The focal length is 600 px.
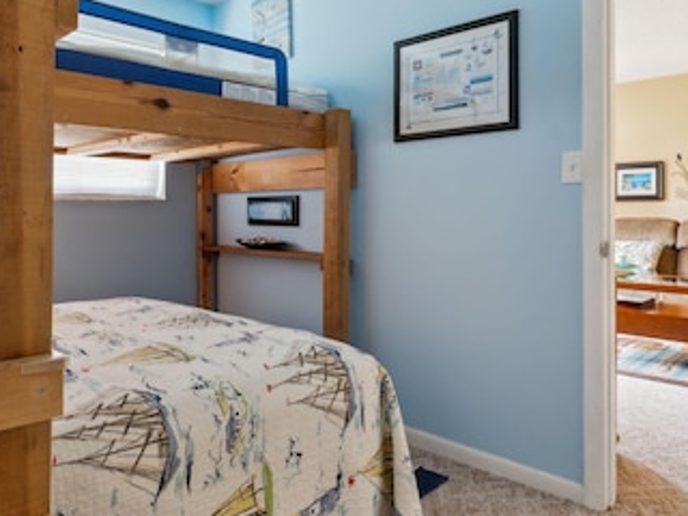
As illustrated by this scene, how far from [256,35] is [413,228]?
1.57 meters

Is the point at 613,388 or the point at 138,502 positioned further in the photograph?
the point at 613,388

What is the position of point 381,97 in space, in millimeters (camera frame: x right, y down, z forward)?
(164, -773, 2808)

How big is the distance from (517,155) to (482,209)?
25 cm

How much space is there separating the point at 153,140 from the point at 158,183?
3.02 feet

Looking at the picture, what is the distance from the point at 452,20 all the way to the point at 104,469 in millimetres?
2177

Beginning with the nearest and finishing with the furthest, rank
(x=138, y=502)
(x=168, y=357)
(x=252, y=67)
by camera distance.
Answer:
(x=138, y=502) → (x=168, y=357) → (x=252, y=67)

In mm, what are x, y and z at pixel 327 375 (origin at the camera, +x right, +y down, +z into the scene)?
(-58, 312, 1699)

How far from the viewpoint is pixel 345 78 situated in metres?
2.94

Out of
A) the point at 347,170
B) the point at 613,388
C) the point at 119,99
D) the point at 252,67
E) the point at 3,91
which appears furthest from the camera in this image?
the point at 252,67

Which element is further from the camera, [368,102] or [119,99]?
[368,102]

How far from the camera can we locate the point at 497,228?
2482mm

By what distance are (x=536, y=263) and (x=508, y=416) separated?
2.03 ft

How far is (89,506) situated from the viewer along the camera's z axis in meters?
1.14

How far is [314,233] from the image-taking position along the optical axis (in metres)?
3.18

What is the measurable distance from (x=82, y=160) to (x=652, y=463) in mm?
3048

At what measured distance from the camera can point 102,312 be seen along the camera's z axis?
2193 mm

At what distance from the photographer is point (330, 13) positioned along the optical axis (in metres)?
2.96

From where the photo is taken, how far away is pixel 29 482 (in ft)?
2.43

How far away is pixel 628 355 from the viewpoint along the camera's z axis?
467cm

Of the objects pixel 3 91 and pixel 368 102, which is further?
pixel 368 102

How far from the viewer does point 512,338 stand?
2.49m

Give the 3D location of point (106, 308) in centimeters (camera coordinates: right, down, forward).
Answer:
(-94, 19, 227)
